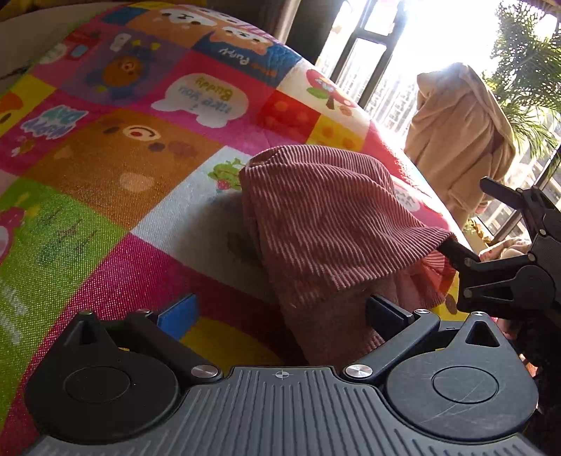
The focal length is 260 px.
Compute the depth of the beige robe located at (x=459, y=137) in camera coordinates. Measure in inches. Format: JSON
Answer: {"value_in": 29.7}
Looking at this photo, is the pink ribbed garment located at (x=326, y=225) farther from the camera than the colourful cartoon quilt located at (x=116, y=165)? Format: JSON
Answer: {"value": false}
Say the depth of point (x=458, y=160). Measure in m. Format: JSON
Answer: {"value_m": 0.809}
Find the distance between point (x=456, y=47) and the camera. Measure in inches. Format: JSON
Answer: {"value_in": 59.6}
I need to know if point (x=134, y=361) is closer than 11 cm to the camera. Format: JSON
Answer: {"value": true}
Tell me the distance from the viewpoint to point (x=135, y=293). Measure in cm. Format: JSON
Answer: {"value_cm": 15.1}
